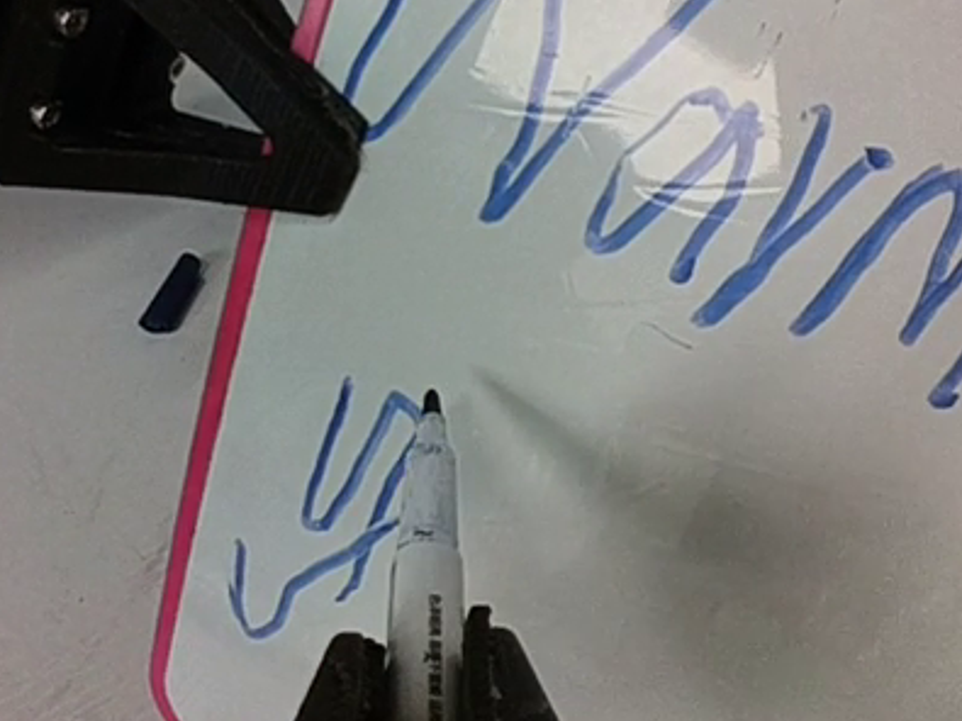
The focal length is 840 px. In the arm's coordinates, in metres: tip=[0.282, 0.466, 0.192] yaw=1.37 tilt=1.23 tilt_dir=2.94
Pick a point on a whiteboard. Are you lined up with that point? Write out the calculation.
Whiteboard: at (780, 218)
Going straight down, the gripper lands at: (435, 664)
Gap right in the picture: about 0.056 m
Gap up in the picture: about 0.062 m
Picture right, in the arm's axes = (cos(yaw), sin(yaw)) = (cos(1.37), sin(1.37)) = (0.199, 0.980)
Picture up, in the arm's axes = (-sin(yaw), cos(yaw)) = (-0.980, 0.199)
Move = gap right * picture right + gap up * picture up = 0.056 * (0.199, 0.980) + 0.062 * (-0.980, 0.199) = (-0.050, 0.067) m
Goal = tip + move = (0.282, 0.466) + (-0.050, 0.067) = (0.232, 0.533) m
Length of the move = sqrt((-0.050)^2 + 0.067^2) = 0.084 m
Lined up (within 0.02 m)? 0.084 >= 0.02, so no
